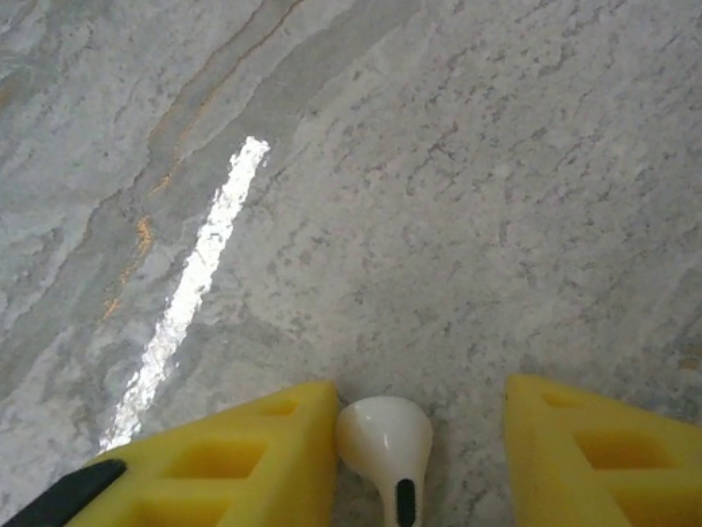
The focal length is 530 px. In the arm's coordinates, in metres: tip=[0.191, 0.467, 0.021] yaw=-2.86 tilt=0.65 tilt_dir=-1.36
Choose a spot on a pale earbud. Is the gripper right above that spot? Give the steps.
Pale earbud: at (381, 431)
Going straight down, the gripper lands at: (421, 403)
Offset right in the image: about -0.007 m
Offset up in the image: about -0.003 m
Image right, in the arm's axes = (cos(yaw), sin(yaw)) = (cos(-2.86), sin(-2.86)) = (-0.961, -0.278)
Image up, in the arm's axes = (-sin(yaw), cos(yaw)) = (0.278, -0.961)
Move = offset right * image right + offset up * image up = -0.007 * (-0.961, -0.278) + (-0.003) * (0.278, -0.961) = (0.006, 0.005) m
Target = tip + move = (0.191, 0.467) + (0.006, 0.005) = (0.197, 0.472) m
Distance to move = sqrt(0.006^2 + 0.005^2) = 0.008 m
Lined up (within 0.02 m)? 0.008 < 0.02, so yes
